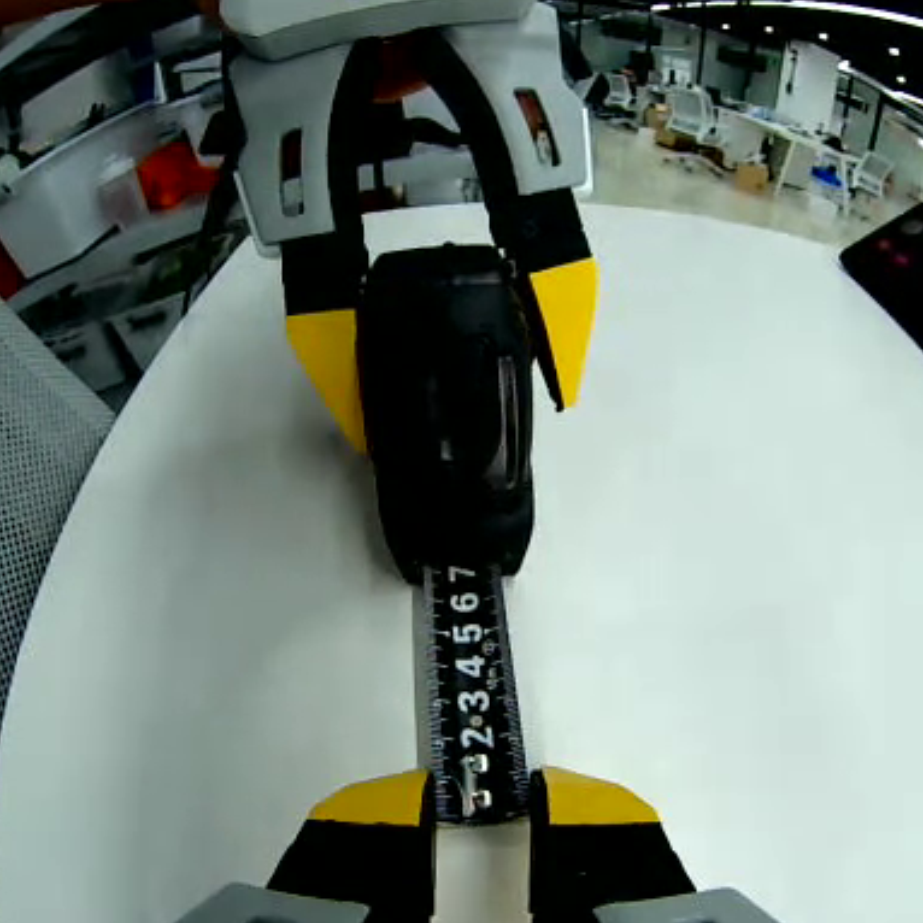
Jaw opening for the numbered blade? Approximately 0.022 metres.
